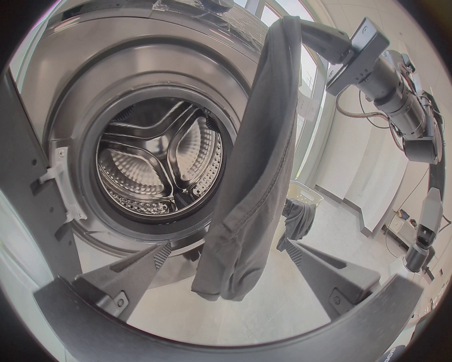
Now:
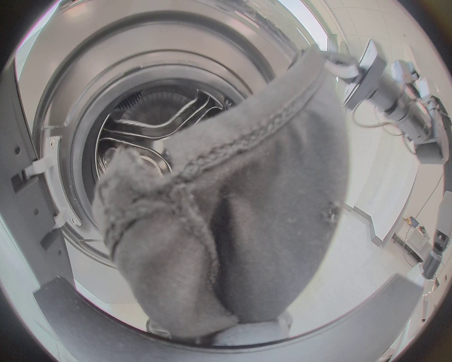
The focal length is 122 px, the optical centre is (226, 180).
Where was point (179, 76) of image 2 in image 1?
[163, 94]
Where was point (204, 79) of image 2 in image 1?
[184, 95]
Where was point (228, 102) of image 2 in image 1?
[207, 110]
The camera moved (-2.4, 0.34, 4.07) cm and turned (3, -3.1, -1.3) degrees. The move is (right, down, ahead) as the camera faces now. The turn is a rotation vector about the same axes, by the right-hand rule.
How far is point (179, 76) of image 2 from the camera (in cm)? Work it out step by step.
Same point in image 1: (163, 94)
Lens distortion: too large to triangulate
Depth by eye ≈ 10.7 cm
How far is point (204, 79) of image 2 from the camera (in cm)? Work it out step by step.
Same point in image 1: (184, 95)
Lens distortion: too large to triangulate
Depth by eye ≈ 12.0 cm
